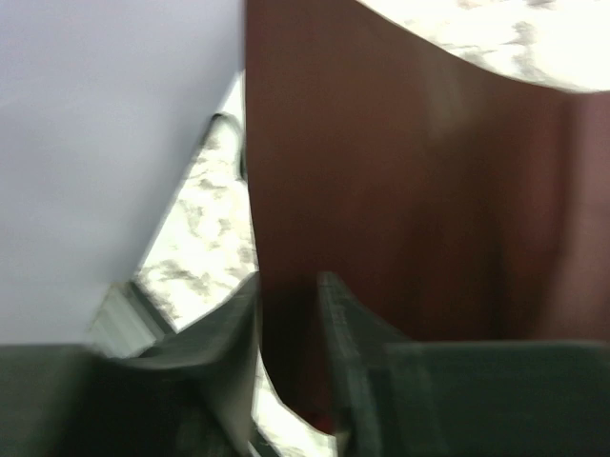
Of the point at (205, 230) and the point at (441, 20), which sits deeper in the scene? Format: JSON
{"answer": "point at (205, 230)"}
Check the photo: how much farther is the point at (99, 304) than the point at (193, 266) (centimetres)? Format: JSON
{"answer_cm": 8.7}
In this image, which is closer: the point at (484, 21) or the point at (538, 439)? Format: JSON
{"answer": "point at (538, 439)"}
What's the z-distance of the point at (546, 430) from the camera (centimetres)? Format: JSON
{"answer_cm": 2.9}
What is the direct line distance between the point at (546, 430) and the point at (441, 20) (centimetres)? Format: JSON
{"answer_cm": 41.0}
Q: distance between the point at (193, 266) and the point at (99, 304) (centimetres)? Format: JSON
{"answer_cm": 20.5}
